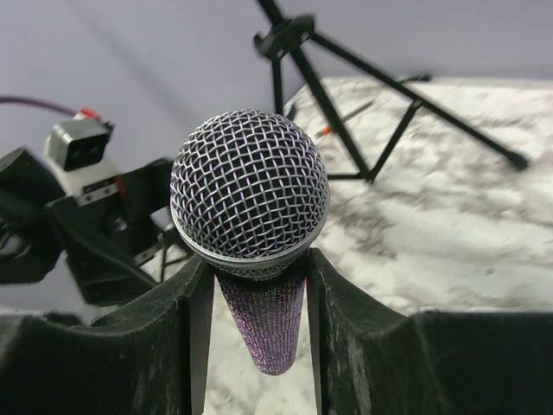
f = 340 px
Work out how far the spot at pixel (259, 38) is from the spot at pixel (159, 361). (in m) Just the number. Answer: 0.394
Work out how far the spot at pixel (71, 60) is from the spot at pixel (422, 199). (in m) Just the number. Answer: 0.706
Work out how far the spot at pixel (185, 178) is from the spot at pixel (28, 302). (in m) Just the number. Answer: 0.902
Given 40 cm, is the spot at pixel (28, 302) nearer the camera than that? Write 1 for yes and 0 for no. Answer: 0
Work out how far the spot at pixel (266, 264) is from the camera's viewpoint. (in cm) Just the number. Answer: 10.0
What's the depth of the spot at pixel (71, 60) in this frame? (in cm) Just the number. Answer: 66.9
